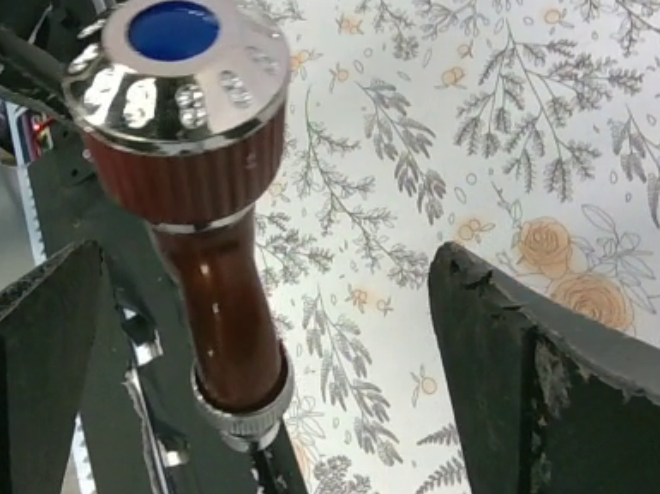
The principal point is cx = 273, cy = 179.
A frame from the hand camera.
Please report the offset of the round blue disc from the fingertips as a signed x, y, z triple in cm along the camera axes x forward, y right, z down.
(-3.7, -1.4, -4.2)
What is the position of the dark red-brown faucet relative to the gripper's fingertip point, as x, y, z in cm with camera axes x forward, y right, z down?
(-4.5, -1.3, -3.2)
